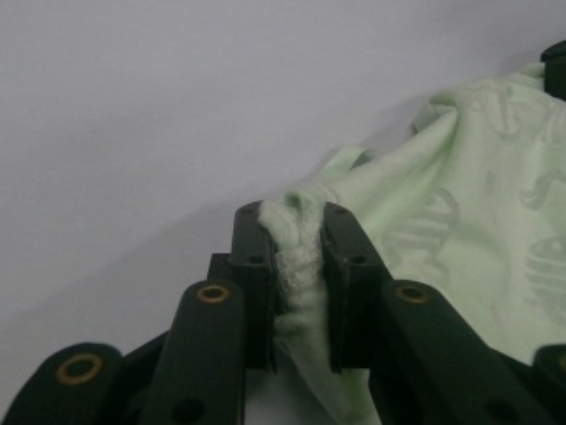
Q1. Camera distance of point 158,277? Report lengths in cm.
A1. 10.5 centimetres

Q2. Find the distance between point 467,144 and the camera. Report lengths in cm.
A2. 13.3 centimetres

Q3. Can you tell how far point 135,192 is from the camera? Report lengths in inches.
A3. 4.6 inches

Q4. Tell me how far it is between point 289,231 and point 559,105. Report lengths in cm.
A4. 14.6 centimetres

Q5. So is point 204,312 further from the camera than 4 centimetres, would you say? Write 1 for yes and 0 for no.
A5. 1

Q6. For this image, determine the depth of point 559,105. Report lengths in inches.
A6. 6.6 inches

